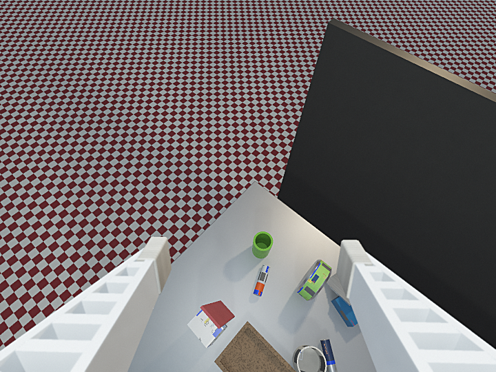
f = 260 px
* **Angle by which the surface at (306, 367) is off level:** 0°
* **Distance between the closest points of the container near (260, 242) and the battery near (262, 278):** 16 mm
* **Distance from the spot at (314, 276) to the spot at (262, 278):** 117 mm
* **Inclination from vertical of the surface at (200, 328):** 90°
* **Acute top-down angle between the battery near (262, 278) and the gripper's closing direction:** 71°
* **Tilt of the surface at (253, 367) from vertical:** 90°
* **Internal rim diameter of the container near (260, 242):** 34 mm
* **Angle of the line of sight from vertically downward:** 29°
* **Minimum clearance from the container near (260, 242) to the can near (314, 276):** 91 mm
